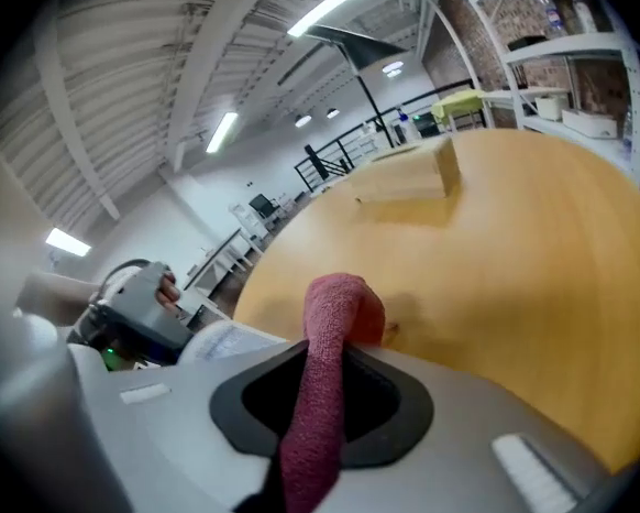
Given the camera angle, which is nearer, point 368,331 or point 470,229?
point 368,331

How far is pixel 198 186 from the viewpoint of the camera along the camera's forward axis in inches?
125.95

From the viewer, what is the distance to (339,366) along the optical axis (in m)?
0.080

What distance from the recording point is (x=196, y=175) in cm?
314.6

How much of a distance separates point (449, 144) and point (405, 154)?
0.084 meters

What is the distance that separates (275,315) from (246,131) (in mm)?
5394

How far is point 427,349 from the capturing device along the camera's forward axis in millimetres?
120

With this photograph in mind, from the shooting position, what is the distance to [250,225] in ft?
12.558

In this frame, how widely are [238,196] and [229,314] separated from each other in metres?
2.923

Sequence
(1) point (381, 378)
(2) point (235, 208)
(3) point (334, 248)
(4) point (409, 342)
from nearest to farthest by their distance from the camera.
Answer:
1. (1) point (381, 378)
2. (4) point (409, 342)
3. (3) point (334, 248)
4. (2) point (235, 208)

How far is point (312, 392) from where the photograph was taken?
7.0cm

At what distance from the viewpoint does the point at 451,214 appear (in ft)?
0.681

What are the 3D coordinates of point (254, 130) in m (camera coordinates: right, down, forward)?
(-1.882, -3.582, 3.947)

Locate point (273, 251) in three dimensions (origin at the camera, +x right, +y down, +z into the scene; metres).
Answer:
(-0.161, -0.017, 0.563)

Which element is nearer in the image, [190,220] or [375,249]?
[375,249]

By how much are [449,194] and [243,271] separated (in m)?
3.430

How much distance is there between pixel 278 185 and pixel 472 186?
4.882 m

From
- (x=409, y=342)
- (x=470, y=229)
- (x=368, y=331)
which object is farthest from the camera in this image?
(x=470, y=229)

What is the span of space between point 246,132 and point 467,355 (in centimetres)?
556.2

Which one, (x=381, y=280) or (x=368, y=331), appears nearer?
(x=368, y=331)

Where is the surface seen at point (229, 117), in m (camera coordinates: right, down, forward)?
(-1.548, -2.350, 2.150)

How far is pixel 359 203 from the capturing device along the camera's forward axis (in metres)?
0.434

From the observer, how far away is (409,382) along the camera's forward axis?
0.050 m
